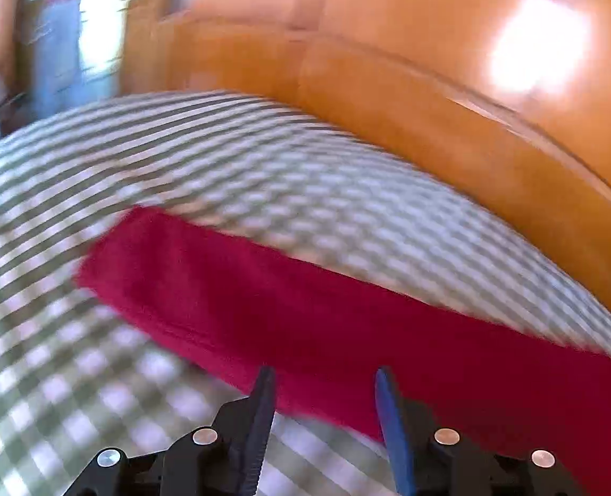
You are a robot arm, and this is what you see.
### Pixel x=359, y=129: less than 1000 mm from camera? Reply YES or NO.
YES

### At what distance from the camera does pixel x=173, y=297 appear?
about 185 mm

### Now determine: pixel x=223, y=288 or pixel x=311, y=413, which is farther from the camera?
pixel x=223, y=288

